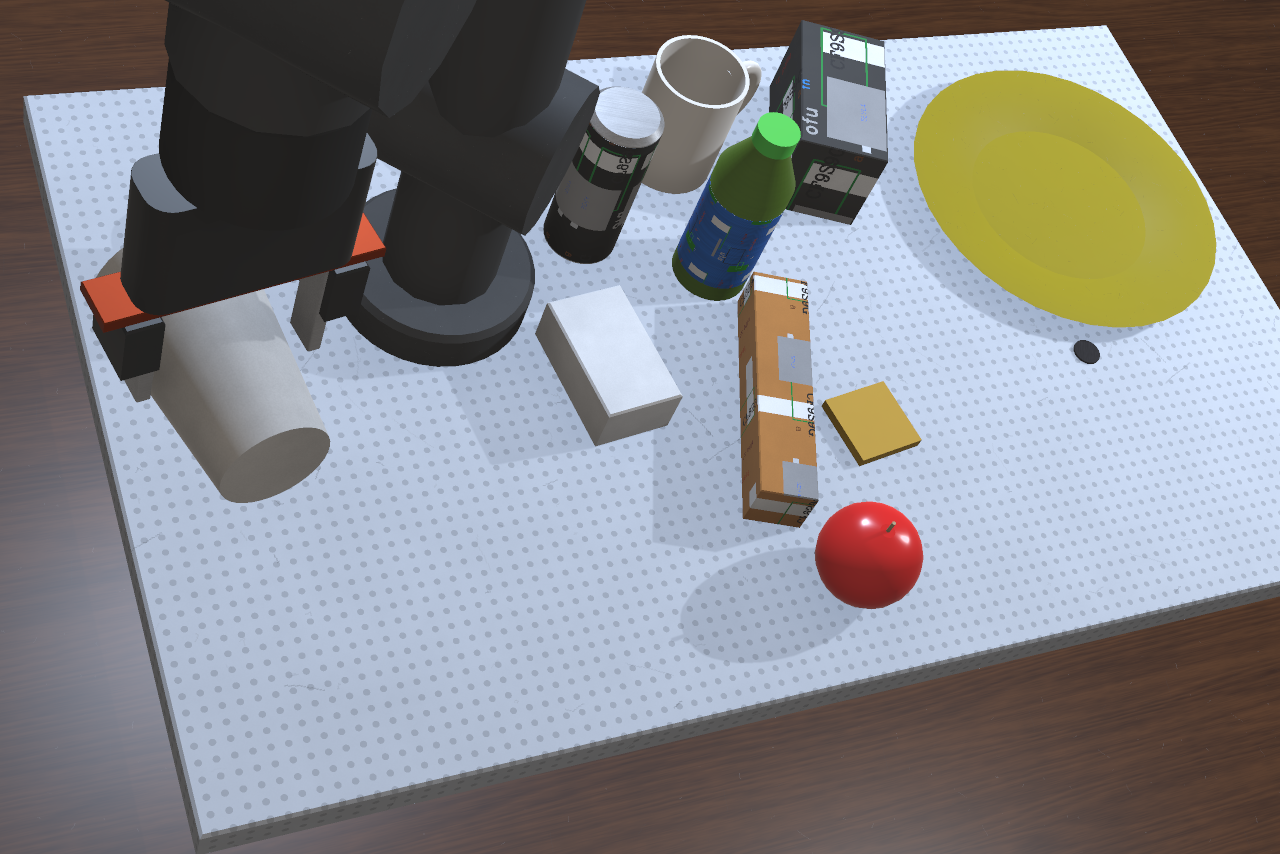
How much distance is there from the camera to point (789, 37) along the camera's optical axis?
9.301 ft

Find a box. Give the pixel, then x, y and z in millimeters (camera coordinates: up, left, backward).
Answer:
(833,118), at (228, -143, -1317)

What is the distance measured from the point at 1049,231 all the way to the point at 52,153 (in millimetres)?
754

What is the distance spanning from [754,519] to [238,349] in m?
0.511

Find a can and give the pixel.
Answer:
(604, 176)

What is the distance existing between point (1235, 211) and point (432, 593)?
2163 mm

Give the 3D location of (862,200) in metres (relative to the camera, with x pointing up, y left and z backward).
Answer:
(0.171, -0.168, -1.345)

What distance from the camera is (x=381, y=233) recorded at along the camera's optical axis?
47.00 inches

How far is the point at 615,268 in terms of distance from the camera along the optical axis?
4.200 ft

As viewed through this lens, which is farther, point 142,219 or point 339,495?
point 339,495

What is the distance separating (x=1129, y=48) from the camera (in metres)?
3.062

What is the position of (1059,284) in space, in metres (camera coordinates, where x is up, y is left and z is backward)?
(0.110, -0.325, -1.385)

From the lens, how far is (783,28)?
2.843m

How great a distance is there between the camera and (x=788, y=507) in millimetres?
1179

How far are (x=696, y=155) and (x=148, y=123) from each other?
387 millimetres

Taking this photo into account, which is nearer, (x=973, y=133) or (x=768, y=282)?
(x=768, y=282)

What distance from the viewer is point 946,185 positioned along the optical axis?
4.610 ft

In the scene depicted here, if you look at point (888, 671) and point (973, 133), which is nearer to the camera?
point (888, 671)

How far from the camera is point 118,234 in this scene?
1.177m
